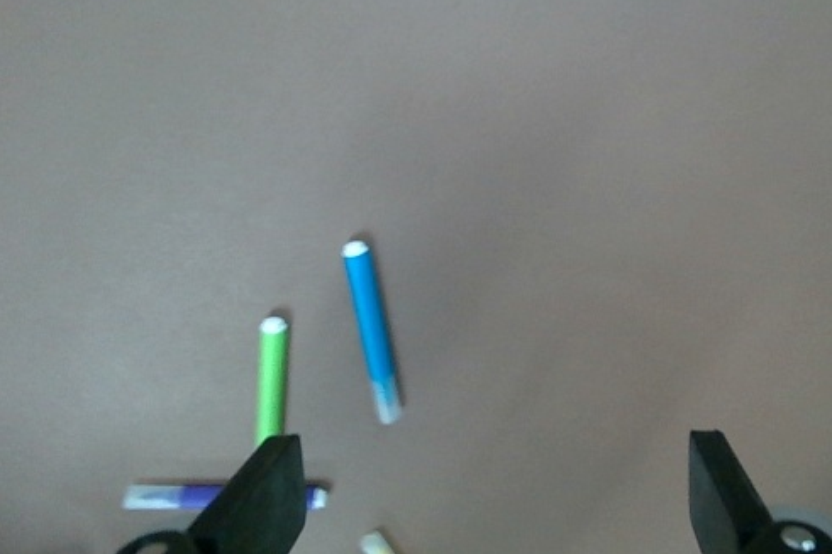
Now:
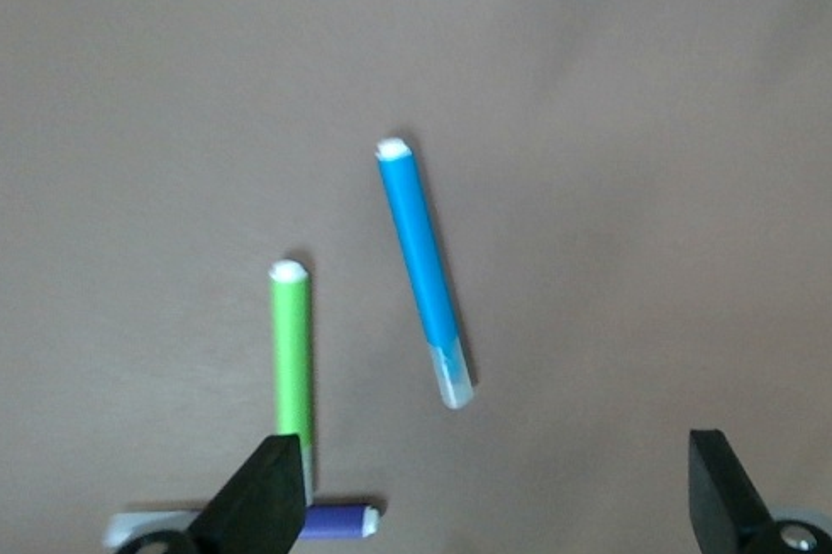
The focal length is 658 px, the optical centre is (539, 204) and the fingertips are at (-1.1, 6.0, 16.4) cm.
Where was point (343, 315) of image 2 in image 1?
[311, 354]
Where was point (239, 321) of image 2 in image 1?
[233, 354]
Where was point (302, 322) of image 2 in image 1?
[281, 360]
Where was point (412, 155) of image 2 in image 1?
[368, 251]
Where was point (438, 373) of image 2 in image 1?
[375, 399]
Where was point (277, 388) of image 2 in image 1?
[258, 405]
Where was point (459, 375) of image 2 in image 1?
[391, 401]
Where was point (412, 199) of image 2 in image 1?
[366, 282]
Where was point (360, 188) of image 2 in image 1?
[331, 269]
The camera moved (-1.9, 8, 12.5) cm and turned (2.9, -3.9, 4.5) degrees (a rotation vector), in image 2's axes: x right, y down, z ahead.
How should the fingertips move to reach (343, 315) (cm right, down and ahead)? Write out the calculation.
In image 1: (311, 354)
Lens distortion: small
Without the rotation = (311, 354) rotated by (-2.9, 3.9, -4.5) degrees = (371, 402)
Disparity in y = 402 - 315 = 87 px
Pixels from centre = 402 - 204 = 198 px
Depth = (focal length × move down - pixels from centre × move ahead) / disparity = (658 × 8 - 198 × 12.5) / 87 = (5264 - 2475) / 87 = 2789 / 87 = 32.1 cm
Right of the camera = (x - centre x) × depth / focal length = (343 - 539) × 32.1 / 658 = -9.6 cm
Down from the camera = (y - centre y) × depth / focal length = (315 - 204) × 32.1 / 658 = 5.4 cm
Offset = (right, down, depth) - fingertips = (-9.6, 5.4, 32.1) - (-1.1, 6.0, 16.4) = (-8.5, -0.6, 15.7) cm
Is that point where the fingertips would close? no
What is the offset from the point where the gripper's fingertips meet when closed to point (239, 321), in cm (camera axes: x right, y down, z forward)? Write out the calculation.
In image 1: (233, 354)
Lens distortion: small
Without the rotation = (233, 354) rotated by (-2.9, 3.9, -4.5) degrees = (296, 406)
Disparity in y = 406 - 321 = 85 px
Pixels from centre = 406 - 204 = 202 px
Depth = (focal length × move down - pixels from centre × move ahead) / disparity = (658 × 8 - 202 × 12.5) / 85 = (5264 - 2525) / 85 = 2739 / 85 = 32.2 cm
Right of the camera = (x - centre x) × depth / focal length = (239 - 539) × 32.2 / 658 = -14.7 cm
Down from the camera = (y - centre y) × depth / focal length = (321 - 204) × 32.2 / 658 = 5.7 cm
Offset = (right, down, depth) - fingertips = (-14.7, 5.7, 32.2) - (-1.1, 6.0, 16.4) = (-13.6, -0.3, 15.8) cm
Is that point where the fingertips would close? no
